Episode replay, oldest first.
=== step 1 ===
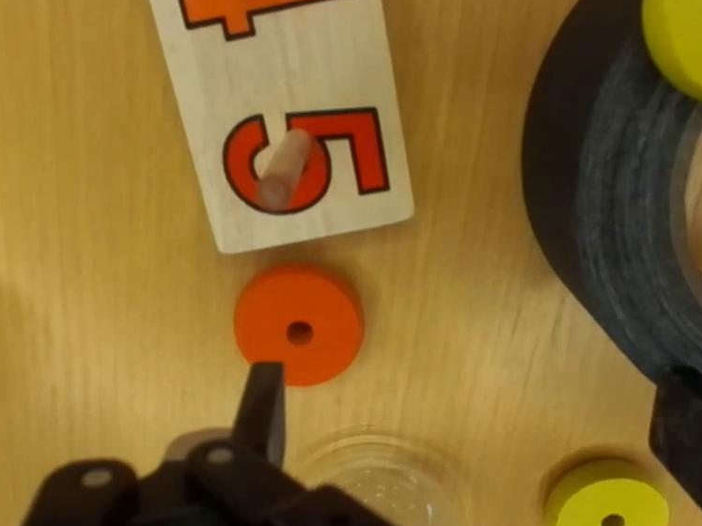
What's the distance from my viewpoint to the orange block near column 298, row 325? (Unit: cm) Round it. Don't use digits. nineteen centimetres
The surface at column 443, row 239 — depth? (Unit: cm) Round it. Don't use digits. nineteen centimetres
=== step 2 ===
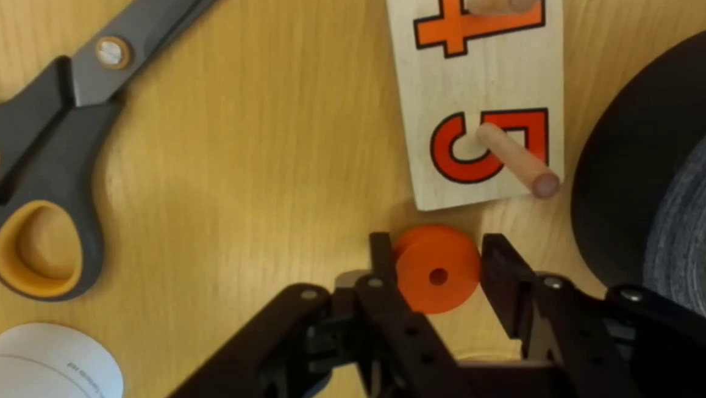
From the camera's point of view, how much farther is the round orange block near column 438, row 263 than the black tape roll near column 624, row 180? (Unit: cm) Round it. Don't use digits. three centimetres
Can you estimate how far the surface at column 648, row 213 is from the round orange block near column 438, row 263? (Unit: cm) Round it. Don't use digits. seven centimetres
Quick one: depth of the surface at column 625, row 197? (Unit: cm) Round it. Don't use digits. fourteen centimetres
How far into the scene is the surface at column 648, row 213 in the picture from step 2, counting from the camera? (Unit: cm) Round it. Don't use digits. twelve centimetres
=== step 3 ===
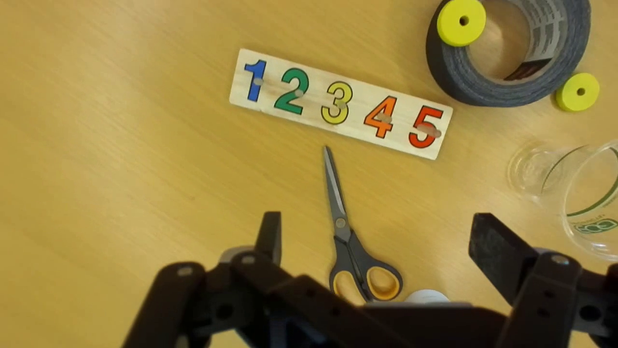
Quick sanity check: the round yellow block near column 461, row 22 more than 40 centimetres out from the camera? no
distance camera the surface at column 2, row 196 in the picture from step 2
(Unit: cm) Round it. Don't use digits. sixteen centimetres
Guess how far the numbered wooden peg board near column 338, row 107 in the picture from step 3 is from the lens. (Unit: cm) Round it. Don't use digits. thirty-five centimetres
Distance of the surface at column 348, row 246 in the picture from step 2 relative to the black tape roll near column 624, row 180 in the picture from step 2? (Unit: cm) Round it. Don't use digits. ten centimetres
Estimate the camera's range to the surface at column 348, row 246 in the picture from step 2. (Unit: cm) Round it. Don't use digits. eighteen centimetres
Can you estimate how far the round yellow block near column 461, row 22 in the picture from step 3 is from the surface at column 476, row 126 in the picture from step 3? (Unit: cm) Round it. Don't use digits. eleven centimetres
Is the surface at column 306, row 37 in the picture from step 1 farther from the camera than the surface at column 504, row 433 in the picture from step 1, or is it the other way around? the surface at column 504, row 433 in the picture from step 1
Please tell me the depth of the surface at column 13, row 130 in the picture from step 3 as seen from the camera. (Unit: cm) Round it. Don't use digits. thirty-eight centimetres
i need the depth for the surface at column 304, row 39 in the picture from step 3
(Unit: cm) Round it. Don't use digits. thirty-four centimetres
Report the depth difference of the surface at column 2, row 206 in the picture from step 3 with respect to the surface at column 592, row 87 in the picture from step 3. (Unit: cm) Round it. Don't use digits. six centimetres
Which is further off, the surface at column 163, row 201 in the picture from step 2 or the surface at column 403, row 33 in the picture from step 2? the surface at column 163, row 201 in the picture from step 2
